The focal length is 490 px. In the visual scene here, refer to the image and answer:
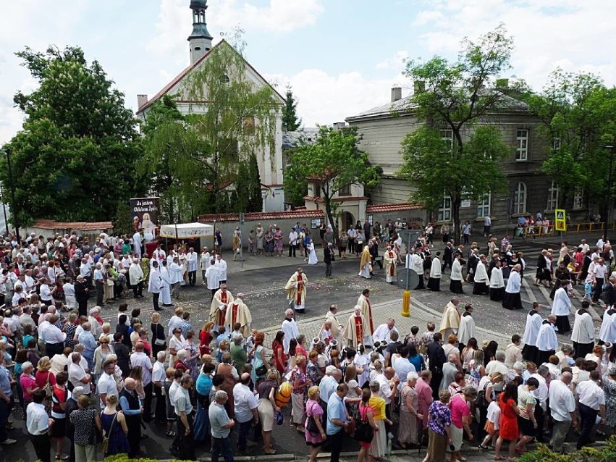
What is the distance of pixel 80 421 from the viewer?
23.5 ft

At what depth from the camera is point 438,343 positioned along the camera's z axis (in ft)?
31.9

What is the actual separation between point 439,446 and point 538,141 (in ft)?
106

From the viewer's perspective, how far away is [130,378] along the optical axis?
7932 millimetres

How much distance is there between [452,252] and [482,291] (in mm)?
3800

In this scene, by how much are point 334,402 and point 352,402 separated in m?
0.44

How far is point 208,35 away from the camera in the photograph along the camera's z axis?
54.6 metres

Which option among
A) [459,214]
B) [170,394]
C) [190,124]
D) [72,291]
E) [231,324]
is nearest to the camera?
[170,394]

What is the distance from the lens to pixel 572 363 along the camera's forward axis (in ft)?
30.6

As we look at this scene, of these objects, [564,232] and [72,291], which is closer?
[72,291]

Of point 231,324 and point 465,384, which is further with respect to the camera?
point 231,324

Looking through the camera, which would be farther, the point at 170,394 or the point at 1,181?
the point at 1,181

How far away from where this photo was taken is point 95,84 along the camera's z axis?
29428 mm

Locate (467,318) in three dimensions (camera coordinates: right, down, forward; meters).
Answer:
(3.75, 2.06, 11.48)

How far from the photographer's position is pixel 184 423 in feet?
25.7

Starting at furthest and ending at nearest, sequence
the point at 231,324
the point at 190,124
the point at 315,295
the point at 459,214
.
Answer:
the point at 459,214 → the point at 190,124 → the point at 315,295 → the point at 231,324

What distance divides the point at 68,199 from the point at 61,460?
23151mm

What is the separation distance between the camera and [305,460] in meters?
8.23

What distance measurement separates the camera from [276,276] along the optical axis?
21936mm

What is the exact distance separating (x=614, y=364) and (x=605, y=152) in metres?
26.9

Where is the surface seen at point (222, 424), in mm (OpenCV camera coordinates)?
(-1298, 2942, 7448)

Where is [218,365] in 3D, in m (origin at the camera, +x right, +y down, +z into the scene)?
(-1.61, 2.41, 8.81)

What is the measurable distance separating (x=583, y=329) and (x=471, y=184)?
52.8 ft
